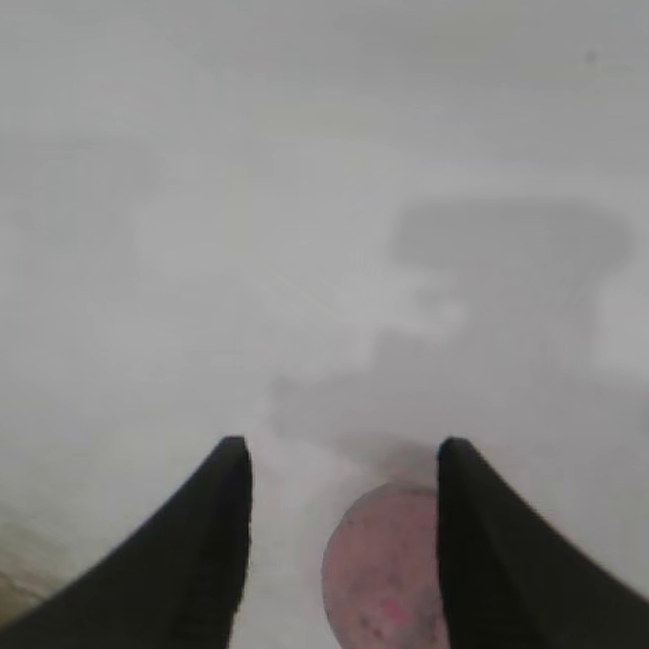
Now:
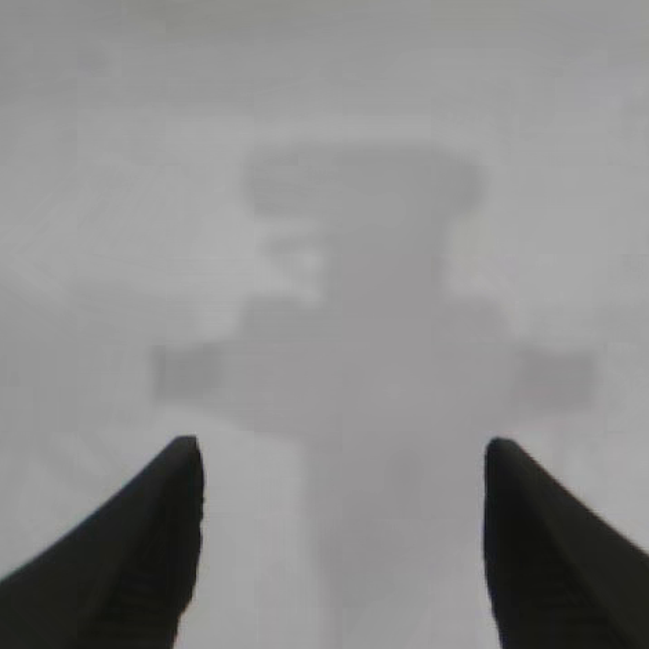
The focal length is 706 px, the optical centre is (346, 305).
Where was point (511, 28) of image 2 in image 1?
out of view
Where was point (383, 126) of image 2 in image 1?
out of view
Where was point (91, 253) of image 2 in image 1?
out of view
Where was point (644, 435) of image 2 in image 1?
out of view
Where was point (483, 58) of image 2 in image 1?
out of view
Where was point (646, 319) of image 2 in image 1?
out of view
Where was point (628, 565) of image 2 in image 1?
on the gripper
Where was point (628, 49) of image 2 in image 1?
out of view
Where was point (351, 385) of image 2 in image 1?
out of view
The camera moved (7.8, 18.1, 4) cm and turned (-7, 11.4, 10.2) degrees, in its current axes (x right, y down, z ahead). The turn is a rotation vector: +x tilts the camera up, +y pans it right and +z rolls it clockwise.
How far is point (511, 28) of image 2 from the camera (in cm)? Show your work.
Same point in image 1: out of view, so can't triangulate
Estimated depth ~ 25.5 cm
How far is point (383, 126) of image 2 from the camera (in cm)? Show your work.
Same point in image 1: out of view, so can't triangulate
Estimated depth ~ 26.0 cm
